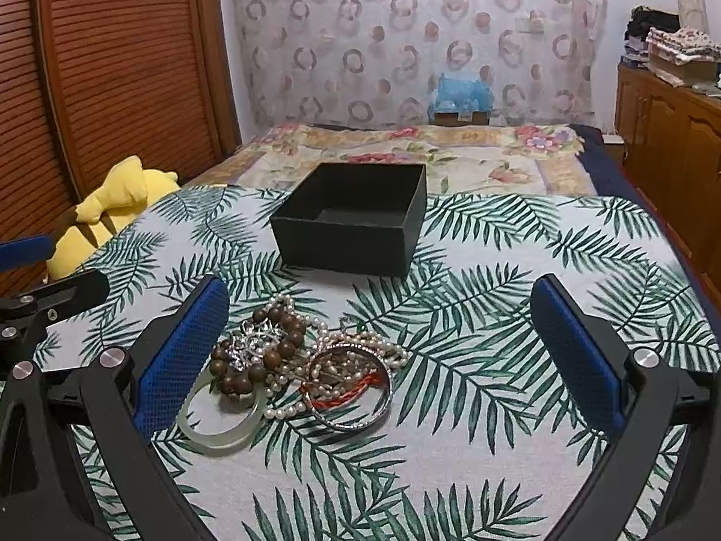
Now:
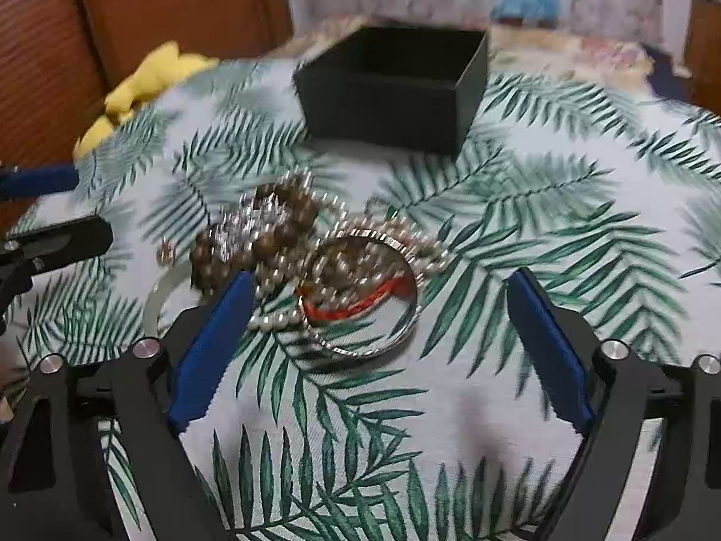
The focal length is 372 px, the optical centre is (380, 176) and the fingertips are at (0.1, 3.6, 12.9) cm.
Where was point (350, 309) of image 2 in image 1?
[341, 398]
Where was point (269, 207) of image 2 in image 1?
[265, 329]
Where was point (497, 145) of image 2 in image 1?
[436, 265]
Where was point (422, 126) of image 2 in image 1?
[377, 257]
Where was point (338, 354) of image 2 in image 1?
[338, 429]
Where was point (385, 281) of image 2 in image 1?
[364, 377]
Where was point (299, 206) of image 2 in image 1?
[290, 327]
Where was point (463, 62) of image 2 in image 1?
[406, 200]
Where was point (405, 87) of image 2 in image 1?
[364, 230]
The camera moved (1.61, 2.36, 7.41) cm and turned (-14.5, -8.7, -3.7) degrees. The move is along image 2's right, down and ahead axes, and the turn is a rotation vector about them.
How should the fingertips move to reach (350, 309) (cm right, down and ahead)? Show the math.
In image 1: (341, 398)
Lens distortion: too large to triangulate
Depth by eye ≈ 16.7 cm
Right of the camera ≈ -1.4 cm
Down from the camera ≈ 6.3 cm
From the fingertips = (right, down, depth) − fingertips = (-1.4, 6.3, 16.7) − (0.1, 3.6, 12.9) = (-1.5, 2.7, 3.8) cm
Between the fingers? no
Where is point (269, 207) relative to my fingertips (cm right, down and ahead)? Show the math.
In image 1: (265, 329)
Lens distortion: too large to triangulate
Depth by eye ≈ 21.8 cm
Right of the camera ≈ -6.7 cm
Down from the camera ≈ 1.9 cm
From the fingertips = (right, down, depth) − fingertips = (-6.7, 1.9, 21.8) − (0.1, 3.6, 12.9) = (-6.8, -1.7, 8.9) cm
Between the fingers? no
